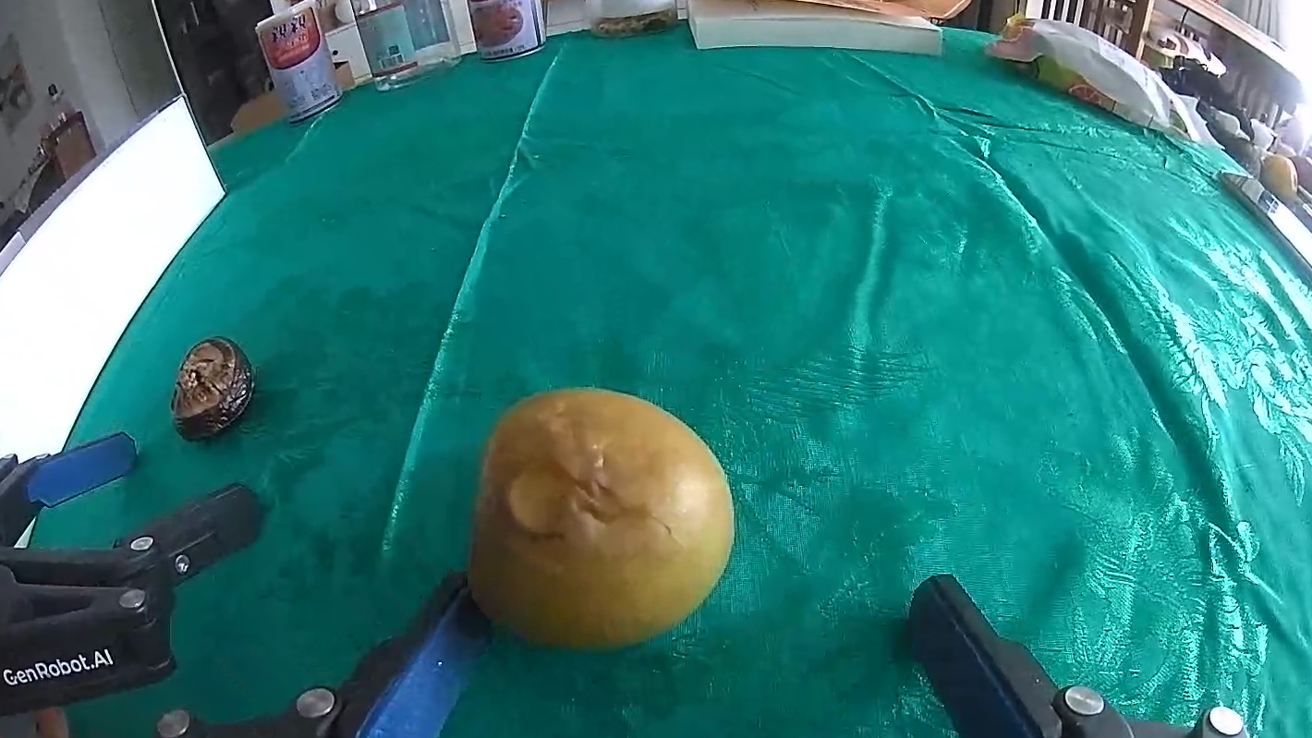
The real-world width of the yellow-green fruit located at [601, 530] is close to 4.3 centimetres.
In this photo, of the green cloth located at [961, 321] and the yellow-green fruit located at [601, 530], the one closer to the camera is the yellow-green fruit.
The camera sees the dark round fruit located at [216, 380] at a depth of 14.3 centimetres.
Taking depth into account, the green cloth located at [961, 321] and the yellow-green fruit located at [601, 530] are 13.7 centimetres apart.
